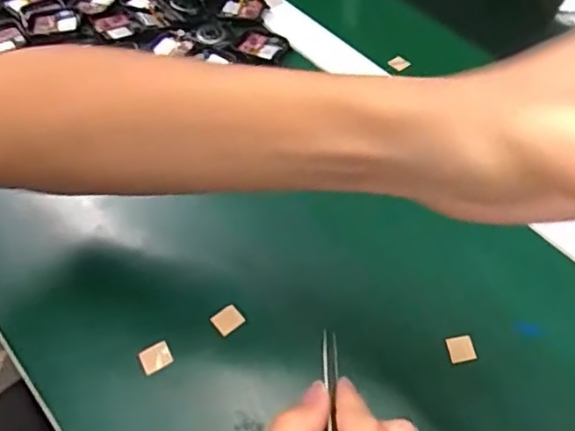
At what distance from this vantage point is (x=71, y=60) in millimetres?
303

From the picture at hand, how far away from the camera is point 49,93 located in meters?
0.299

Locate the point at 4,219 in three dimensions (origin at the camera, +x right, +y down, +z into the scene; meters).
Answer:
(-0.179, 0.002, 0.443)

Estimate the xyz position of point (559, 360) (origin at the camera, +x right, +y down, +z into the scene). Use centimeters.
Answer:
(17.1, 9.1, 35.1)

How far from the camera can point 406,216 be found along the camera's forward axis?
0.397m

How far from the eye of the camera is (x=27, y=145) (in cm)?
31.4

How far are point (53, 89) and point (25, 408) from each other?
1.069 feet

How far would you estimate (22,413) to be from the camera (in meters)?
0.529

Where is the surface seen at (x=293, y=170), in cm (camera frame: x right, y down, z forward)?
(0.5, -2.0, 26.9)

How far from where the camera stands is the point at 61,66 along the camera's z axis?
303mm

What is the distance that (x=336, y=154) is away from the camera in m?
0.241

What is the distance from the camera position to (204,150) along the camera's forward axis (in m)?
0.278

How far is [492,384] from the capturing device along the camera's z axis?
35.6 cm
